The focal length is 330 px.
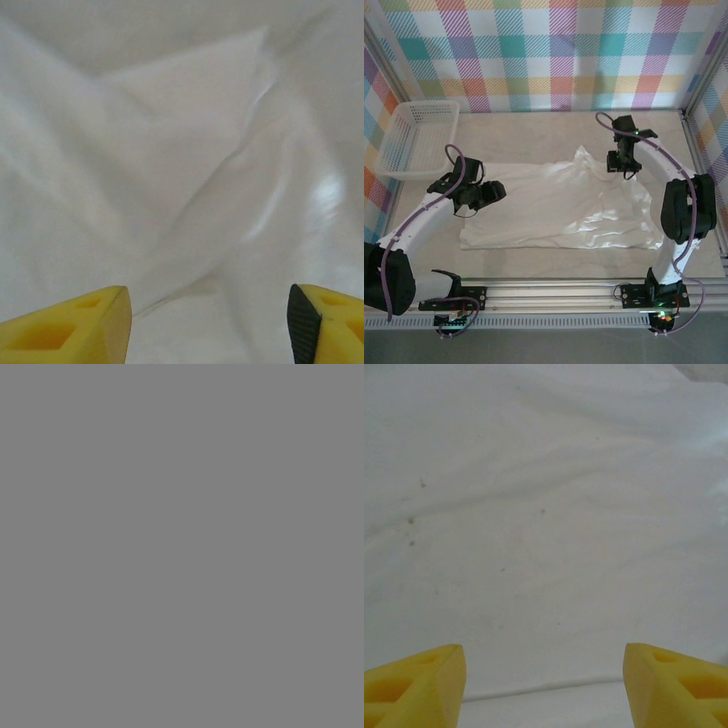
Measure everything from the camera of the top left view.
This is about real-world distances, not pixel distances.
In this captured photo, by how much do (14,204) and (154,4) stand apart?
5.00 inches

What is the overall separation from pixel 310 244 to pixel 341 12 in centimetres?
12.4

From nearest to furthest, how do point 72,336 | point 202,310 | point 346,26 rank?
point 72,336, point 346,26, point 202,310

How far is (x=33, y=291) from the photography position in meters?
0.187

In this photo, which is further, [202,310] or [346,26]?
[202,310]

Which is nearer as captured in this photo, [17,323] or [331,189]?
[17,323]

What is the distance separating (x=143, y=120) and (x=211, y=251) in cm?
8.0

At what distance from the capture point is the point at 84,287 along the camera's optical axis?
18.6cm

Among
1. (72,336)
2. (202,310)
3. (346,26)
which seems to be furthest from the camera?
(202,310)

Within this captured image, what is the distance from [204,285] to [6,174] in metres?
0.122

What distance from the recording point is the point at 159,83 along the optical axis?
0.556ft

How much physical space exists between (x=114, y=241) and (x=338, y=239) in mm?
125

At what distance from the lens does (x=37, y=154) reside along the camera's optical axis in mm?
176

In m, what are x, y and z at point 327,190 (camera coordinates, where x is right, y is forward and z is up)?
(0.080, 0.175, -0.005)

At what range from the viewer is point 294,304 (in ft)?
0.283

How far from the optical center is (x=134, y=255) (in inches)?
7.20

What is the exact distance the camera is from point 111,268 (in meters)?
0.184

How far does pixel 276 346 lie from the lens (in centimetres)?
18.9

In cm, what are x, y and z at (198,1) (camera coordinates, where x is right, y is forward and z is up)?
(0.8, 16.3, 9.1)

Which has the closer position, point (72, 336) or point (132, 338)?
point (72, 336)

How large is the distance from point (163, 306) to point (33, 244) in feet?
0.259

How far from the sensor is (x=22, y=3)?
16.6 centimetres

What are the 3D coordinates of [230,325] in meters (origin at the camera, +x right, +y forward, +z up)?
(0.028, 0.188, -0.083)
